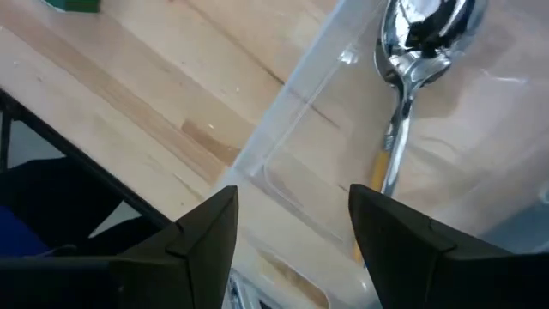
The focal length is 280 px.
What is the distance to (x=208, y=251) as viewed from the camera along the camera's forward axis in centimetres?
7.0

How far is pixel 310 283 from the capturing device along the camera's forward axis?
0.833ft

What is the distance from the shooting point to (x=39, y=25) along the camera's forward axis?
0.234 meters

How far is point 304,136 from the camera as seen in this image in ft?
0.657

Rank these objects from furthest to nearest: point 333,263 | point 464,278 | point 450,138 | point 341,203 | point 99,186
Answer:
point 99,186 → point 333,263 → point 341,203 → point 450,138 → point 464,278

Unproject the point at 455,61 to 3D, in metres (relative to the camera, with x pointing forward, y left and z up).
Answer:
(0.154, -0.101, 0.051)

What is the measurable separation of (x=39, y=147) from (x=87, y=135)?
7.5 cm

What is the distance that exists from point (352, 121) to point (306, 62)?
49 mm

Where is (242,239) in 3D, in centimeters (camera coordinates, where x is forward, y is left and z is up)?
(25.9, 2.9, -8.0)

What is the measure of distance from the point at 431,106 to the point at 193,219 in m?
0.156

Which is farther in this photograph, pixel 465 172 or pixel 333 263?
pixel 333 263

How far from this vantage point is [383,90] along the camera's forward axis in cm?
17.2

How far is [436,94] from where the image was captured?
0.165 metres

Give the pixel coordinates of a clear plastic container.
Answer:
(326, 112)

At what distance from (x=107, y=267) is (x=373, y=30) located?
17.2 centimetres

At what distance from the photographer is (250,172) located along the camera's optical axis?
8.93 inches

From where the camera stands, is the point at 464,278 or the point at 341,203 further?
the point at 341,203

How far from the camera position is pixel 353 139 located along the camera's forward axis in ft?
0.624

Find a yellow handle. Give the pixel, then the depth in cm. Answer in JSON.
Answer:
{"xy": [380, 170], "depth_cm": 18.9}
